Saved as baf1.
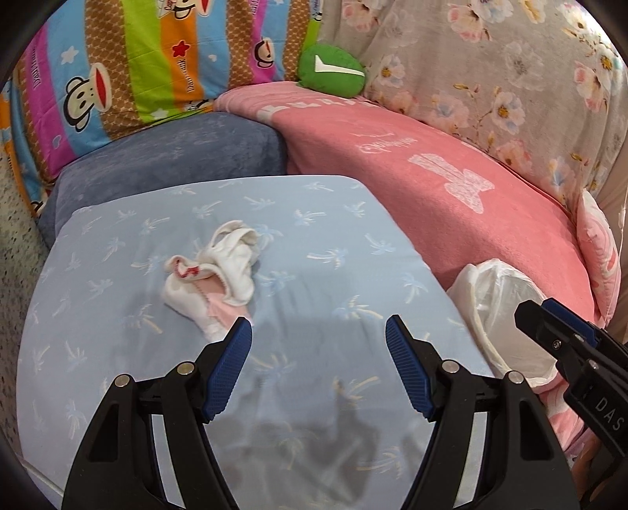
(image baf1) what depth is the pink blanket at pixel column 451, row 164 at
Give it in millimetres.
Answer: 582 mm.
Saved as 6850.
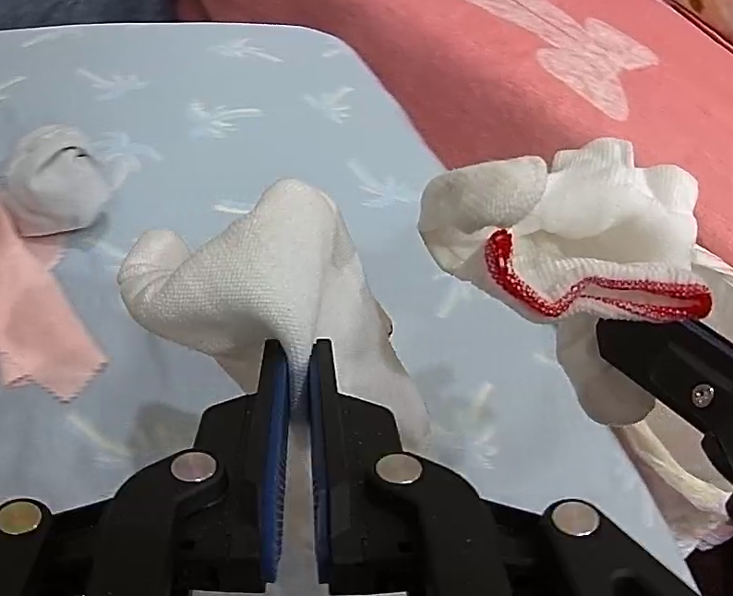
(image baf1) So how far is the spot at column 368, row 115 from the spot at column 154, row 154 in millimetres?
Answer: 729 mm.
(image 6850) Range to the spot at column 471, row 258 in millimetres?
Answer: 127 mm.
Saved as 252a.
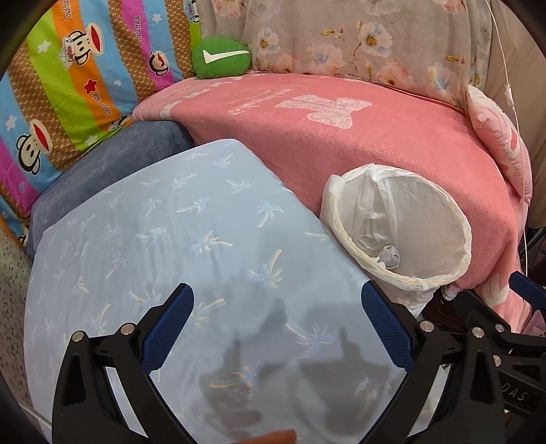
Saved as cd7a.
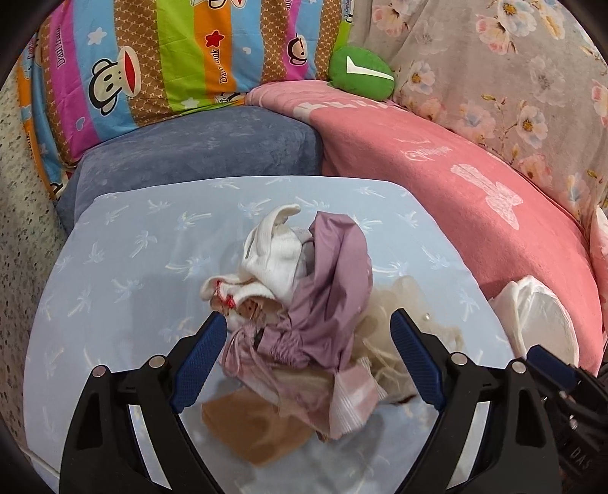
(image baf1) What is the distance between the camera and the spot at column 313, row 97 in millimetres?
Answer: 832 mm.
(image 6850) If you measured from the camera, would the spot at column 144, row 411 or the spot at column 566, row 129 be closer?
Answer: The spot at column 144, row 411.
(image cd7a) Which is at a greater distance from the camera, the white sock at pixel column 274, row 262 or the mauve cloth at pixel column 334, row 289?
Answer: The white sock.
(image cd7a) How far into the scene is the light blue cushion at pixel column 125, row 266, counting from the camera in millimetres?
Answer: 233 mm.
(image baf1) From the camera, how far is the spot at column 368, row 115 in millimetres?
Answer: 775 mm.
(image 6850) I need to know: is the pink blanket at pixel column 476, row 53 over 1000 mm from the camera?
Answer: No.
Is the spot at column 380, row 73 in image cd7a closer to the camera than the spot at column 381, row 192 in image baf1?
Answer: No.
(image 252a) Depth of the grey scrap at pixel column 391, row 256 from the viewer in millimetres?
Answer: 404 mm.
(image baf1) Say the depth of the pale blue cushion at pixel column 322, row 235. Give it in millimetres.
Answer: 354 mm.
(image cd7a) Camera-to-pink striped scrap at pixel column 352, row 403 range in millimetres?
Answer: 117 mm.
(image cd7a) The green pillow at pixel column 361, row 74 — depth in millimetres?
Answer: 893 mm.
